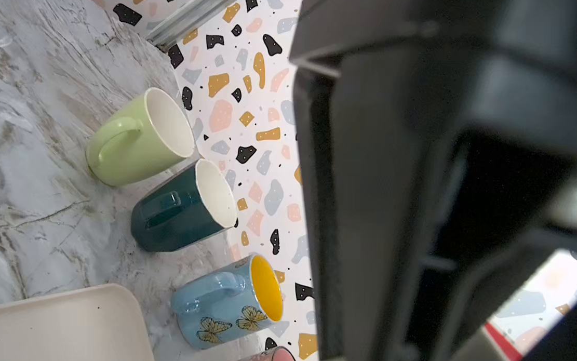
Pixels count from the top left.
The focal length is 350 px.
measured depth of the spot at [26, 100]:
34.9 cm
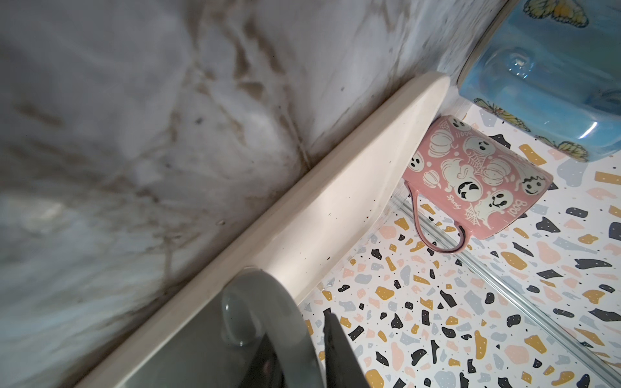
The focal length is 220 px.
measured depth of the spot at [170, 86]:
4.4 cm
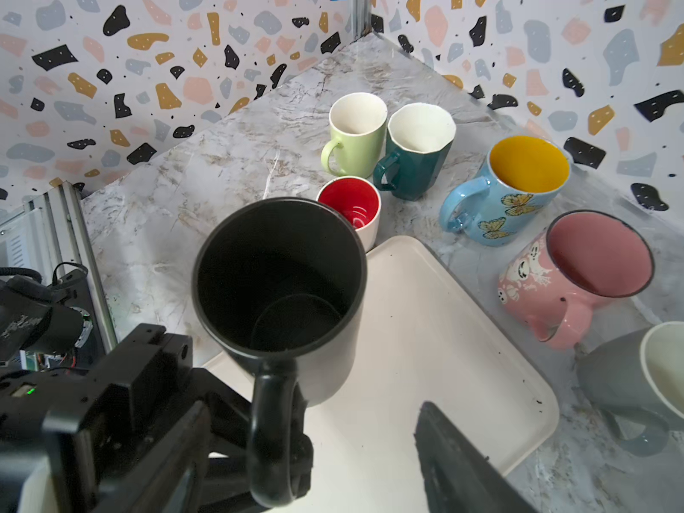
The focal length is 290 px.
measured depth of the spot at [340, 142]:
40.9 cm
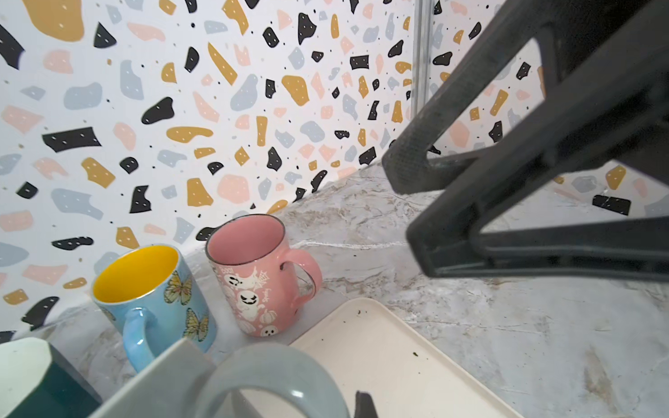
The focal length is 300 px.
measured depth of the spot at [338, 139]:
68.5 cm
